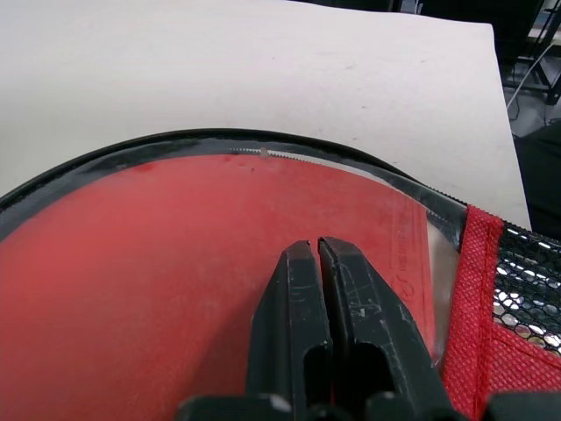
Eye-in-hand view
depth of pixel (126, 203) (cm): 13
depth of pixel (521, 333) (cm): 10
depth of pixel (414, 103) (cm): 23
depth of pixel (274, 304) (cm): 7
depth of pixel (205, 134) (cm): 17
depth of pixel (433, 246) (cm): 12
